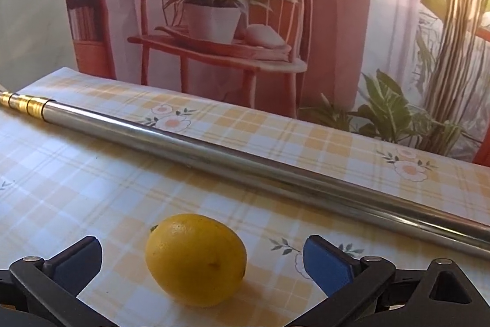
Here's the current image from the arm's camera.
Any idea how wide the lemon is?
About 6.1 centimetres

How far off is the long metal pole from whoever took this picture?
About 26.5 centimetres

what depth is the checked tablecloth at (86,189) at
About 28.6 centimetres

